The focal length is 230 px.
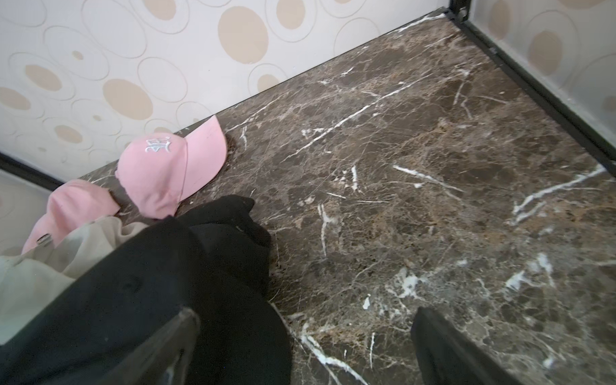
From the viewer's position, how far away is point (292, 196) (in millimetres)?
350

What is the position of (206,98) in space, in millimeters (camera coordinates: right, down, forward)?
(-262, -226, 581)

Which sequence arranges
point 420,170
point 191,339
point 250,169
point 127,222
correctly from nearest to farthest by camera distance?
point 191,339
point 420,170
point 250,169
point 127,222

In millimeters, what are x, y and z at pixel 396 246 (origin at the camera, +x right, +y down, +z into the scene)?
(101, 57, 259)

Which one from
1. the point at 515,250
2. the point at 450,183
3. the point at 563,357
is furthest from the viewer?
the point at 450,183

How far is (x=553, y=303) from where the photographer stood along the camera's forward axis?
0.191m

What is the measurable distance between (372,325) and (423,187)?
0.526 feet

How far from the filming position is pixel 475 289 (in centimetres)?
21.5

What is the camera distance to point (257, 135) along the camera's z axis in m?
0.460

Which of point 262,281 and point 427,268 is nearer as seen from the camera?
point 427,268

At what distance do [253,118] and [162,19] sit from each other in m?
0.247

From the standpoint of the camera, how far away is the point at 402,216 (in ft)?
0.894

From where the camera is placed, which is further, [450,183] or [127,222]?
[127,222]

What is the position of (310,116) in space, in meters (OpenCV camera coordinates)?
(0.005, -0.132, 0.425)

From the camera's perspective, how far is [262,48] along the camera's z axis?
1.663 ft

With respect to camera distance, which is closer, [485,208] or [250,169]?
[485,208]

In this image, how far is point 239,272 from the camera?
25.1 cm

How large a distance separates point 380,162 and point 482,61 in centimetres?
21.4

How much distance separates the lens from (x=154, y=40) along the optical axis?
0.477m

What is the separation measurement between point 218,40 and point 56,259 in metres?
0.472

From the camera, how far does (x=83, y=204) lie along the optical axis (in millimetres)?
476

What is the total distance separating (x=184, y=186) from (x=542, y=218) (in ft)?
1.683

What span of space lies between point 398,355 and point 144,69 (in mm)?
685
